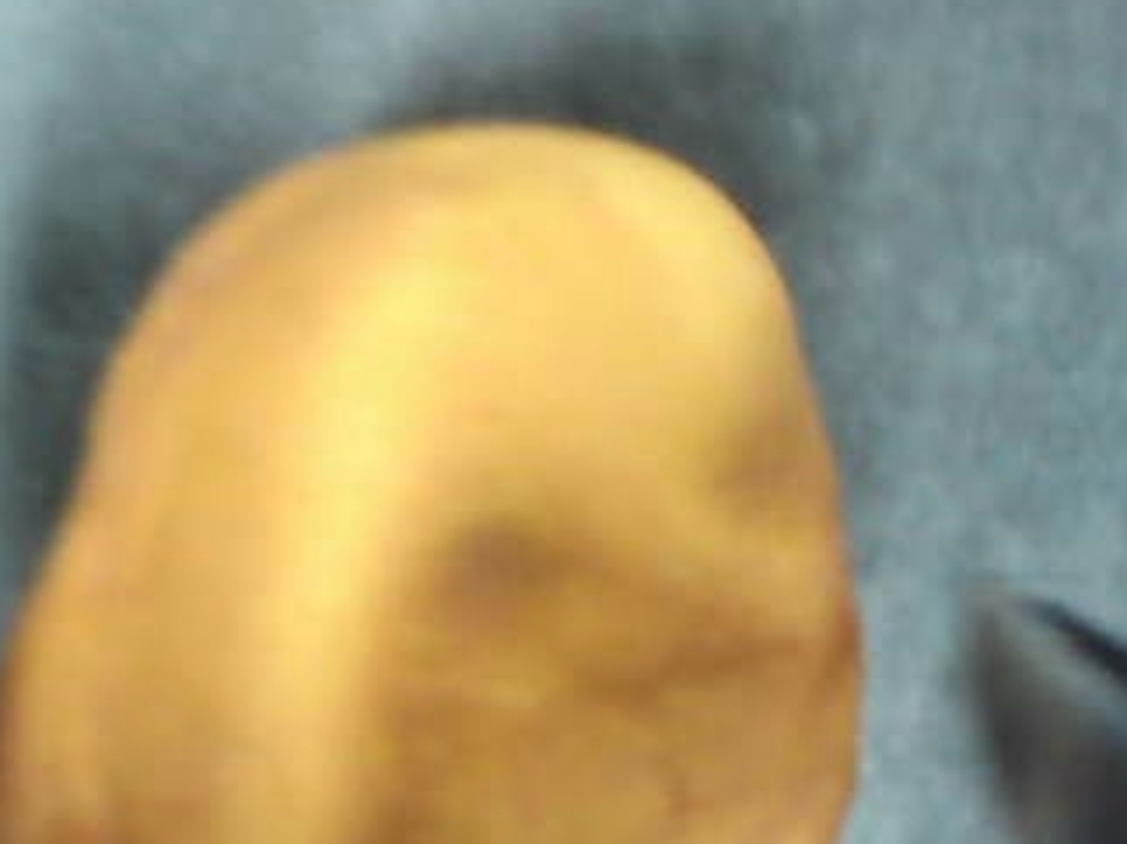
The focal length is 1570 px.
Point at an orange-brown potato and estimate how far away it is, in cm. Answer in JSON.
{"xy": [428, 691], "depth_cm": 9.4}
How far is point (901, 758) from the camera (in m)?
0.151
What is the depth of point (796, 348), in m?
0.119
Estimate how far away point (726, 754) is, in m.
0.101
